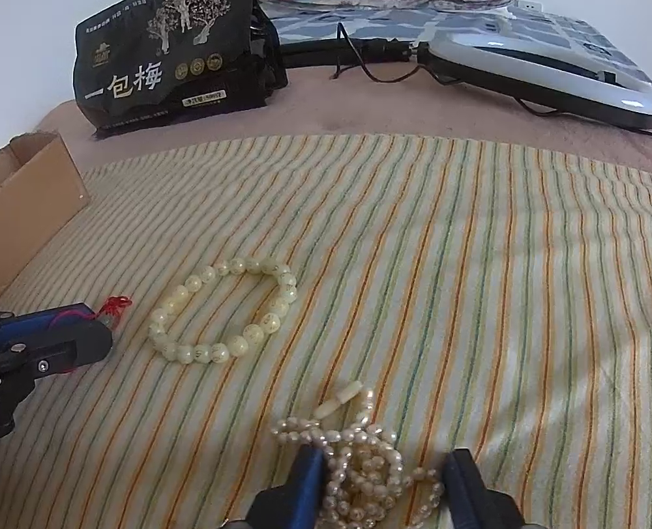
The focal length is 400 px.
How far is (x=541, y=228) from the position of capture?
171 millimetres

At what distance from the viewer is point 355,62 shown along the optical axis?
0.416 m

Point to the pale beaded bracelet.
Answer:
(223, 318)

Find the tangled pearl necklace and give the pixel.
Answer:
(363, 477)

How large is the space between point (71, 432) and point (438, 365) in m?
0.152

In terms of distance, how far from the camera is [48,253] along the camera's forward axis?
238 millimetres

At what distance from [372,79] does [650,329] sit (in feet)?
1.082

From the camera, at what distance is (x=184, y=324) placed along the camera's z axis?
0.162 meters

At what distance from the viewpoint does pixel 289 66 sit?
437 mm

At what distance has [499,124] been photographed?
269 mm

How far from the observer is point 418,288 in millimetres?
156

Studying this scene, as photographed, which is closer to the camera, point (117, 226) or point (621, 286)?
point (621, 286)

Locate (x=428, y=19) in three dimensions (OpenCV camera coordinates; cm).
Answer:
(19.6, -55.3, 74.4)

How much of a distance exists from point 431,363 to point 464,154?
14.8cm

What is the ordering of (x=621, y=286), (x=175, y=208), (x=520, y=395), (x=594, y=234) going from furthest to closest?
(x=175, y=208), (x=594, y=234), (x=621, y=286), (x=520, y=395)

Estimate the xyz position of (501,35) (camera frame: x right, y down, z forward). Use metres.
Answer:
(0.300, -0.454, 0.620)

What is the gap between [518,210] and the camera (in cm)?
18.4

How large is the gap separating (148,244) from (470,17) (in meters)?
0.890

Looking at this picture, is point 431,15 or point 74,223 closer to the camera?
point 74,223
